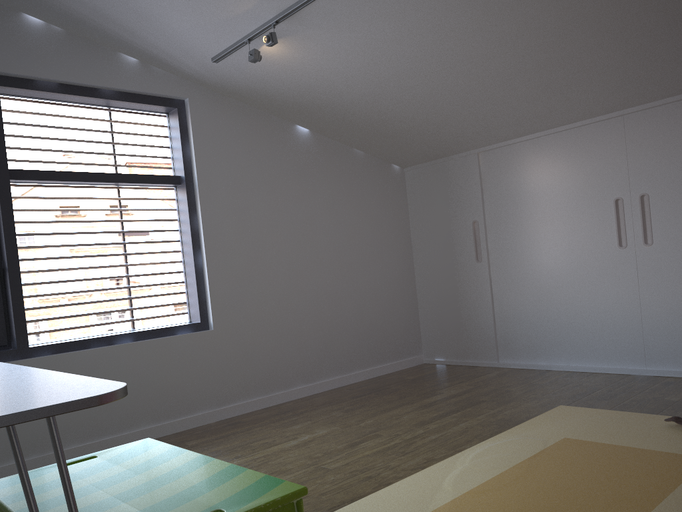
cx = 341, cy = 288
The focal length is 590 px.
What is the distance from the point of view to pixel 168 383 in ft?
12.1

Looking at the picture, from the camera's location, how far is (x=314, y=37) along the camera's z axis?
10.7 feet

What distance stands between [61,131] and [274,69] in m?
1.32

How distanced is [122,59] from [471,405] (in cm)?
299

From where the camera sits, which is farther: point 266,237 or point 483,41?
point 266,237

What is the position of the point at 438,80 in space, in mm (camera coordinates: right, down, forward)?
(603, -1286, 3647)

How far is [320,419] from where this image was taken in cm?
365

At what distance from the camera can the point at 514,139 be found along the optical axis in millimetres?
4462

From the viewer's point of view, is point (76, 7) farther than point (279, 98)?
No

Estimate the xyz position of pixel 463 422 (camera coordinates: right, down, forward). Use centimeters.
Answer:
(68, 73, 324)

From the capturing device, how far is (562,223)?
4.28m

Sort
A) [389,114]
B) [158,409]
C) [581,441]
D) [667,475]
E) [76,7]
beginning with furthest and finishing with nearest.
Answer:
1. [389,114]
2. [158,409]
3. [76,7]
4. [581,441]
5. [667,475]

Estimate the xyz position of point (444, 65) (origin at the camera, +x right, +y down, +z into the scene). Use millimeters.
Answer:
(608, -1310, 3461)

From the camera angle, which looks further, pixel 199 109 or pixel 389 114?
pixel 389 114

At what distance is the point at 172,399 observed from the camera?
3.68 m

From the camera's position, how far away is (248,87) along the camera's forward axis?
3909mm

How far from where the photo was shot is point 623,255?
3986 mm

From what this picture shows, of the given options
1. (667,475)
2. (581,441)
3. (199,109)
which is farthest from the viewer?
(199,109)

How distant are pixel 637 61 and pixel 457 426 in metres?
2.25

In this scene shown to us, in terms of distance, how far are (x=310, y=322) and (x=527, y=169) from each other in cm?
200

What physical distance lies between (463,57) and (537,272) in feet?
5.91

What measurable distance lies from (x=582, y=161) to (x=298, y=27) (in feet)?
7.25

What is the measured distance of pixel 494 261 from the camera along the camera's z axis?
472cm
